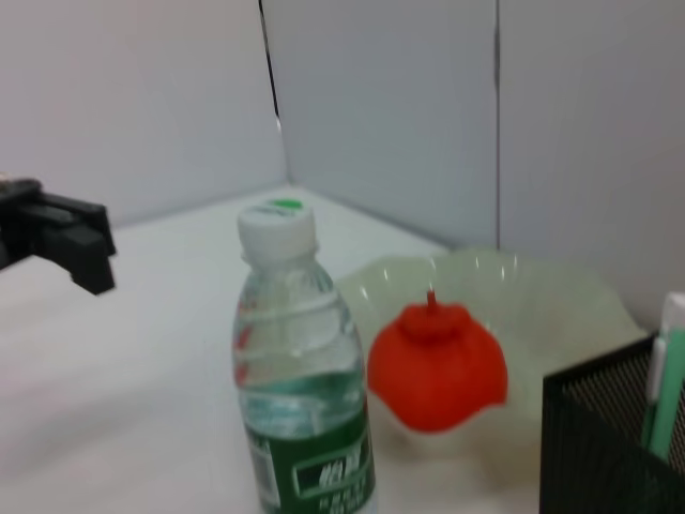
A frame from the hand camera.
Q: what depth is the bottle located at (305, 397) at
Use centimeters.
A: Around 27.8 cm.
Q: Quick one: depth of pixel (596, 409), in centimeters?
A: 27.6 cm or so.
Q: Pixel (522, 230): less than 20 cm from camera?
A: no
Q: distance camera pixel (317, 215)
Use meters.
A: 0.785 m from the camera.
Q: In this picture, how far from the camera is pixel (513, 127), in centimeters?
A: Depth: 54.7 cm.
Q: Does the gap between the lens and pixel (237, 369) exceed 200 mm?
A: yes
